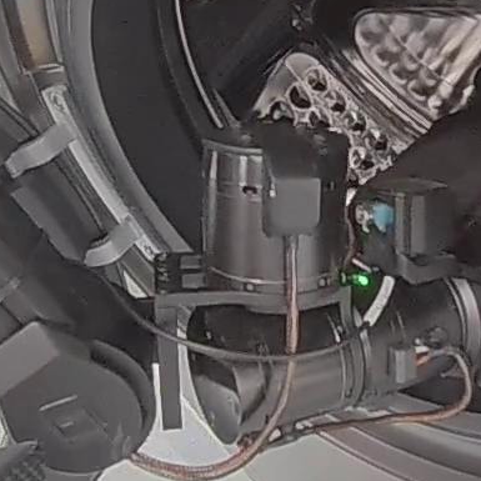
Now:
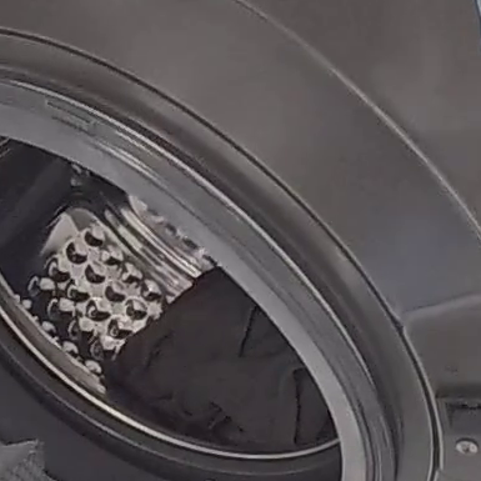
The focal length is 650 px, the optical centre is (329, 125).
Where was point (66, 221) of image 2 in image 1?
[285, 68]
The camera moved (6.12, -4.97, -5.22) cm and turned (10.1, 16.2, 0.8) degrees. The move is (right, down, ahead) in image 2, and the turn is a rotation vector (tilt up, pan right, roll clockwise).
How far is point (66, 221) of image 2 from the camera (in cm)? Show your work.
In image 1: (285, 68)
Lens distortion: too large to triangulate
Depth by eye ≈ 61.0 cm
